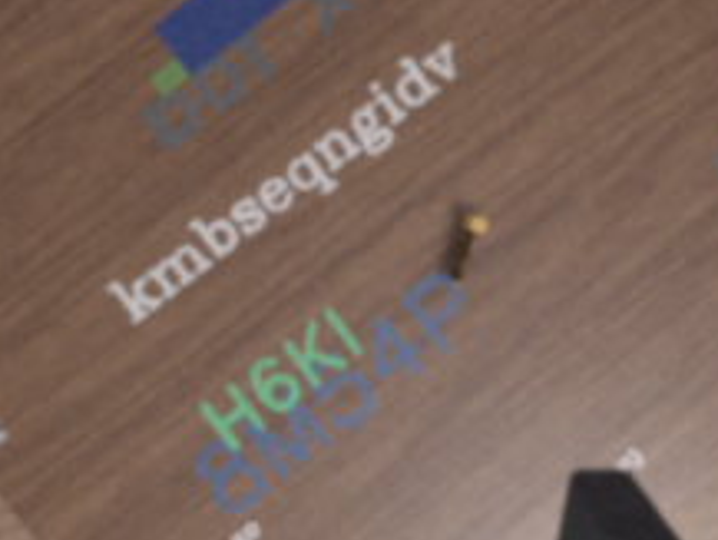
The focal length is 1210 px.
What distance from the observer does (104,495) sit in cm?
34.0

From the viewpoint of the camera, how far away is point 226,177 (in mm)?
337

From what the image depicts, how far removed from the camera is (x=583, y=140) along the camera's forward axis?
0.357 m

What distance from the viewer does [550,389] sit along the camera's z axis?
1.194 feet

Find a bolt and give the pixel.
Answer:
[464,250]

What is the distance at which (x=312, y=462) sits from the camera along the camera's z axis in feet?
1.153

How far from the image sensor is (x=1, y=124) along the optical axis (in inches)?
12.67
